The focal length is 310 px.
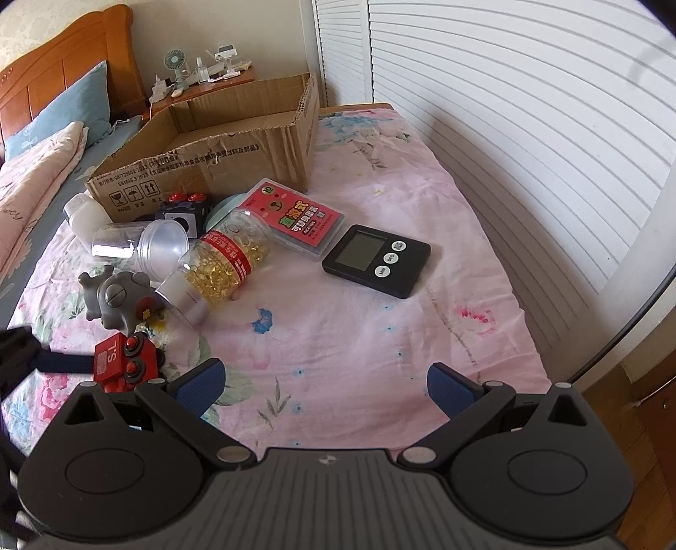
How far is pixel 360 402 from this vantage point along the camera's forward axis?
0.168 metres

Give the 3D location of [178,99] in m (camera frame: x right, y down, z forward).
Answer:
(-0.573, -0.742, 0.956)

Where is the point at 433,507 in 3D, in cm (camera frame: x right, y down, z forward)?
(1.8, 3.6, 4.2)

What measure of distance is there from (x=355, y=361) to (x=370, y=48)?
0.798 meters

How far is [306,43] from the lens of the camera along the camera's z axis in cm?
117.4

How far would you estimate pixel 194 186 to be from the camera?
0.925 feet

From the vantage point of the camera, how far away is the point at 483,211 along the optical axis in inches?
17.87

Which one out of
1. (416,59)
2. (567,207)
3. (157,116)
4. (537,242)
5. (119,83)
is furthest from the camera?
(119,83)

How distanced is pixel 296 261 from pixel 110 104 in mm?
1414

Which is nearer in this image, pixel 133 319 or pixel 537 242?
pixel 133 319

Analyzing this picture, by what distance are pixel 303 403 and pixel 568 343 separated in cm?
35.9

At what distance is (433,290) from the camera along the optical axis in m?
0.209

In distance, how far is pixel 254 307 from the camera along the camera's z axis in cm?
22.3

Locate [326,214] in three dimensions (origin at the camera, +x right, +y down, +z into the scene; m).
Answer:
(0.001, -0.064, 0.260)

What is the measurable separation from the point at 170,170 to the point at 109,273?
0.116 metres

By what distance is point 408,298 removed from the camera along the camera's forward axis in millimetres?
208

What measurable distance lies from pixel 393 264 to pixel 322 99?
1515 millimetres

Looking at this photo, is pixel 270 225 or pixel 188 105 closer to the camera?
pixel 270 225

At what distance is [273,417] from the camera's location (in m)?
0.169

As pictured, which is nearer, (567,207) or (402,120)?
(567,207)

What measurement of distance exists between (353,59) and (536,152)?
809mm

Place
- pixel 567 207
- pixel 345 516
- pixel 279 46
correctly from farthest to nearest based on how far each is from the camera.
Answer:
pixel 279 46 → pixel 567 207 → pixel 345 516

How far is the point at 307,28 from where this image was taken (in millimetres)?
1106
